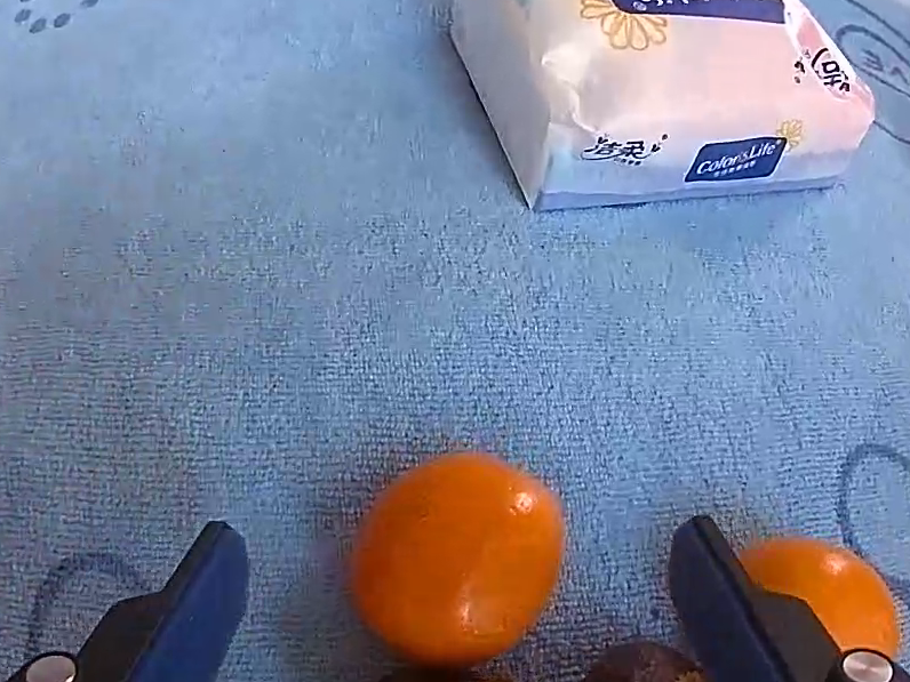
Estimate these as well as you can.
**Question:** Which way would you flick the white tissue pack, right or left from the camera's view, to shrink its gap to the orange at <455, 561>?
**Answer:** left

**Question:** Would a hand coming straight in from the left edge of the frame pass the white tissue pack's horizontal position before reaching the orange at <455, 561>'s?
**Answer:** no

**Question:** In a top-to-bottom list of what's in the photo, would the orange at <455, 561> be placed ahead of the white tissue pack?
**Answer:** no

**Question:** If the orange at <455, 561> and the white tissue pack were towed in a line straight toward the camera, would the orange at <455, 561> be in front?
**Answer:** yes

